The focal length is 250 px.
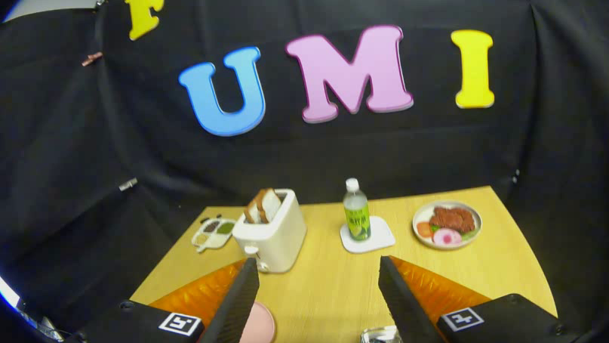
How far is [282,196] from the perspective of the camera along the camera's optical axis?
73.0 cm

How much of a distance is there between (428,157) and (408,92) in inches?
11.06

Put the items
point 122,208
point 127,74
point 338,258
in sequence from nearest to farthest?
point 338,258
point 127,74
point 122,208

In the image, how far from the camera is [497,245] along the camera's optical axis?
47.2 cm

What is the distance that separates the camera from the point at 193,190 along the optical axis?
3.704 ft

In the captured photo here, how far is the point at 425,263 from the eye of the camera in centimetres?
51.7

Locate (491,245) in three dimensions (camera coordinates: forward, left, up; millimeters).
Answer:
(480, -480, -227)

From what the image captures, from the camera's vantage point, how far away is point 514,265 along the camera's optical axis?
387 millimetres

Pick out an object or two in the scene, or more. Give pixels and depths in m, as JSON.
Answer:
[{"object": "table", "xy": [321, 293], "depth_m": 0.526}, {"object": "white coaster", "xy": [367, 238], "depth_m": 0.645}, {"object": "plate", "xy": [255, 331], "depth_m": 0.440}, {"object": "toaster", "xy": [270, 229], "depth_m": 0.575}]

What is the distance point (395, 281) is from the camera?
0.367ft

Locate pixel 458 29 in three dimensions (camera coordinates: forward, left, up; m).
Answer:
(0.549, -0.484, 0.525)

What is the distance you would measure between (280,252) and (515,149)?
3.153 ft

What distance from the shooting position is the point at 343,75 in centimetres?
71.3

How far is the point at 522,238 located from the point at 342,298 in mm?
515

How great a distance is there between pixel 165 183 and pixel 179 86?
56.7cm

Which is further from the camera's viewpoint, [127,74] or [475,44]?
[127,74]

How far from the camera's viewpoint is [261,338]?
1.368 ft

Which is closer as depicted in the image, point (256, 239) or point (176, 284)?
point (256, 239)
